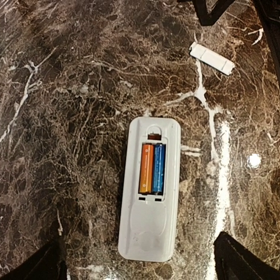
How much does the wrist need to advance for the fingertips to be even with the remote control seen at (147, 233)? Approx. 4.6 centimeters.
